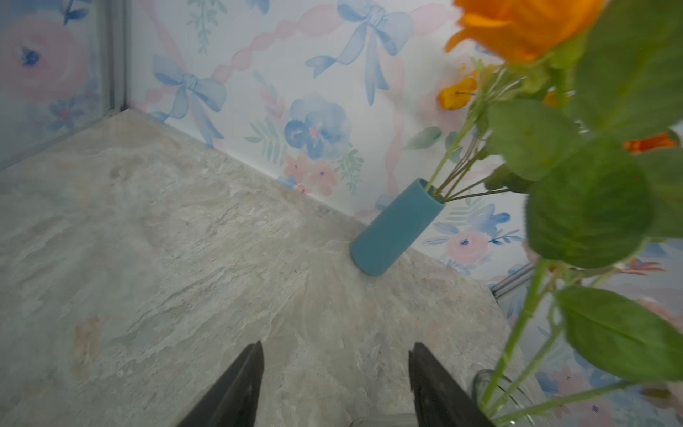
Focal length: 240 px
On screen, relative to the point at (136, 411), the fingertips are higher.
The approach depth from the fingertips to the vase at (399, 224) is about 350 mm.
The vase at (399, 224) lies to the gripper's right.
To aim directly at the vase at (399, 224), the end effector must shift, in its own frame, down.
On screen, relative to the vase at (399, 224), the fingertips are lower.
